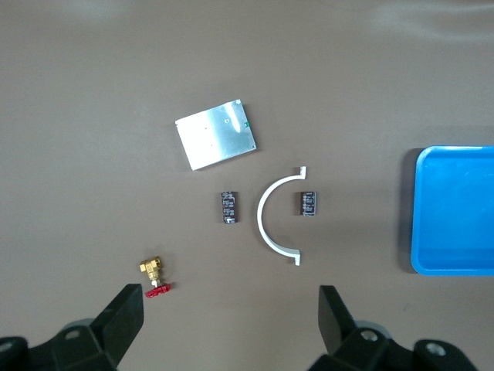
Counting only the direction the gripper points, the metal plate at (214, 134) is ahead of the jaw tips by 41.4 cm.
The left/right displacement of the metal plate at (214, 134) relative to the tool tip is 5.6 cm to the left.
